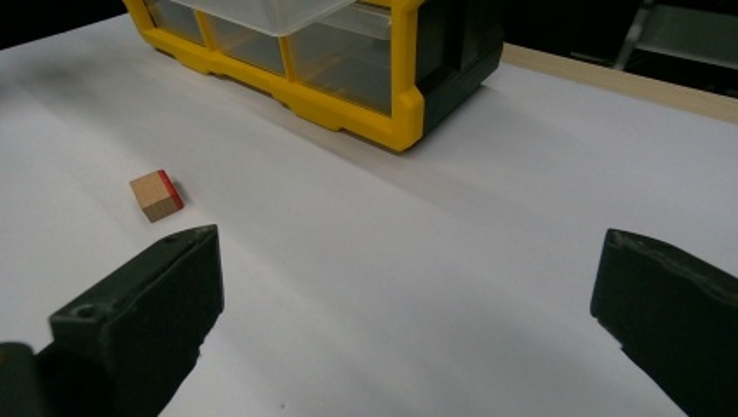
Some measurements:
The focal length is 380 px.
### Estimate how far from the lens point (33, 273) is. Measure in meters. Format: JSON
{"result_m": 0.239}

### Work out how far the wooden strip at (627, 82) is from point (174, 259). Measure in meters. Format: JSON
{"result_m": 0.459}

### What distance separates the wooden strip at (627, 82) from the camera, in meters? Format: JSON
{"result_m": 0.387}

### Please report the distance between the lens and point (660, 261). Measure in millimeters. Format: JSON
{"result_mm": 72}

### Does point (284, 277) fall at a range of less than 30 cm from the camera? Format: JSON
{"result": true}

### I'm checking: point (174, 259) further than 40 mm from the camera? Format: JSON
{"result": true}

